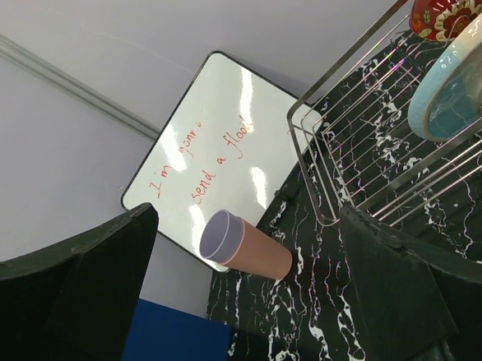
Left or right of the claw is the salmon-pink cup at x=233, y=243? Answer in a sentence. -> Compared with the jaws, the salmon-pink cup at x=233, y=243 is off to the left.
The salmon-pink cup at x=233, y=243: how far in front of the fingers, along the direction the hand points? A rough figure will do. Answer in a sentence. -> The approach-axis offset between the TCP and the salmon-pink cup at x=233, y=243 is 6in.
